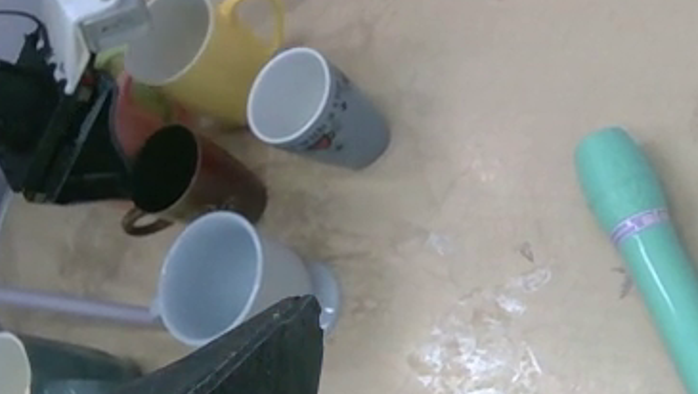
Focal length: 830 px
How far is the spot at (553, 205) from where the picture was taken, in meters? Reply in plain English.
The camera is separated from the spot at (553, 205) by 0.531 meters.
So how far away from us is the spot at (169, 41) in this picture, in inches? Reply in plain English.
From where the picture was taken, the spot at (169, 41) is about 26.5 inches away.
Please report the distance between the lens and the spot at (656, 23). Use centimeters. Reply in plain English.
The z-distance from the camera to the spot at (656, 23) is 52.4 centimeters.
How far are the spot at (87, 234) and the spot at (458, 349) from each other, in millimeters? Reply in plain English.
The vector from the spot at (87, 234) to the spot at (458, 349) has a length of 396 millimeters.
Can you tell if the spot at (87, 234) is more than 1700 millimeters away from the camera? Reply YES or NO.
NO
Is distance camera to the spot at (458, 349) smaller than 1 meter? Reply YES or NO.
YES
